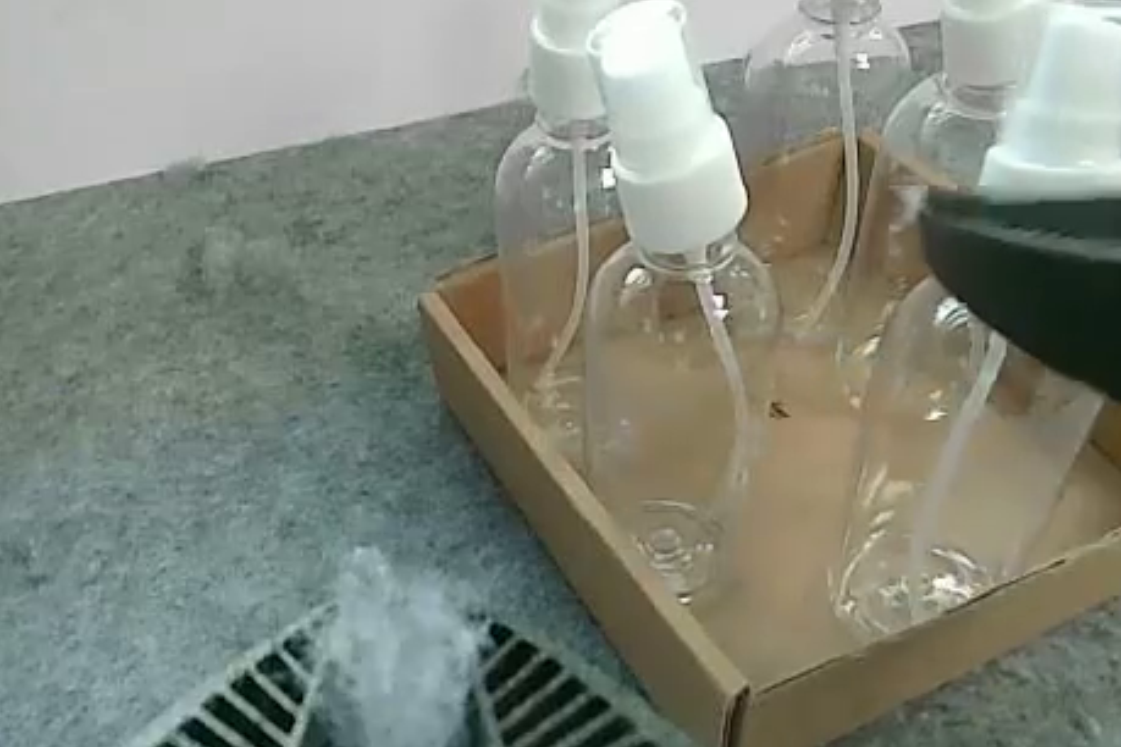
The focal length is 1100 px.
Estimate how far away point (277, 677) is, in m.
0.118
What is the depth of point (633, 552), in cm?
24.4
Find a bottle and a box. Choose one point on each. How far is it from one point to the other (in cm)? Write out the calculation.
Bottle: pixel (682, 301), depth ≈ 21.9 cm
Box: pixel (726, 684), depth ≈ 21.8 cm
Offset in the image plane ≈ 7.6 cm
Depth offset = 21.9 − 21.8 = 0.1 cm
Total distance = √(offset in the image plane² + depth offset²) = √(7.6² + 0.1²) = 7.6 cm
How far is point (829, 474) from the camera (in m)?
0.302
